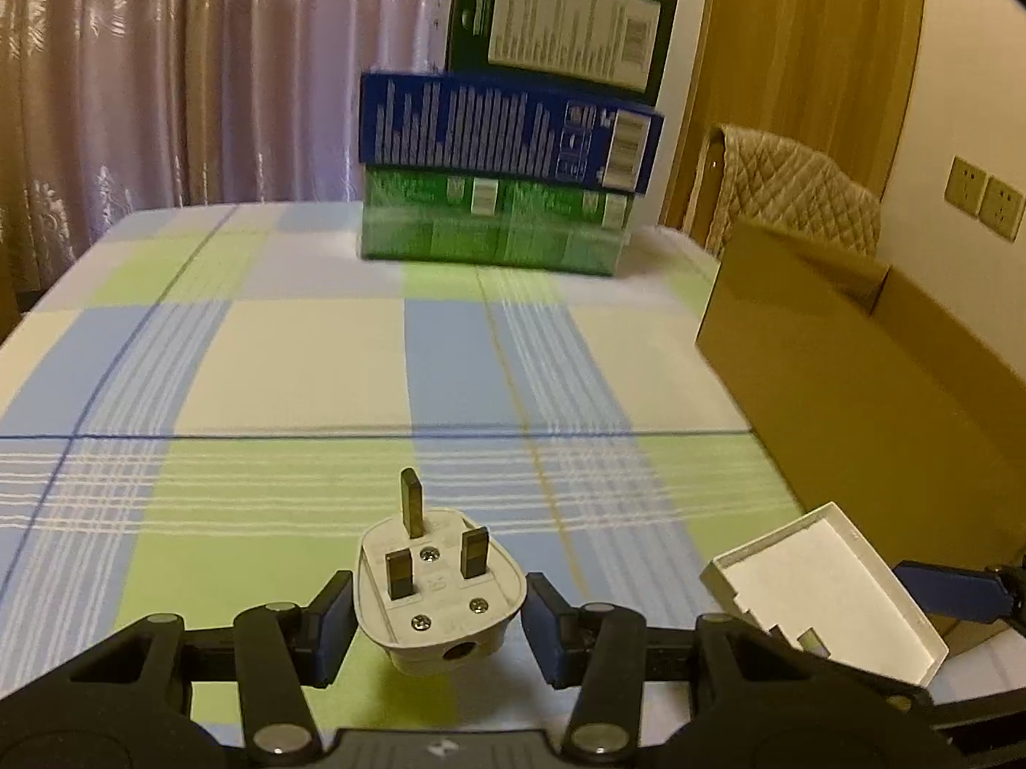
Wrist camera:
Is a small leftward camera yaw a good way to centre the cardboard box near x=877, y=405?
No.
Seen through the front of a slide of this image, which side holds the small white box near x=812, y=578, left or right?
Right.
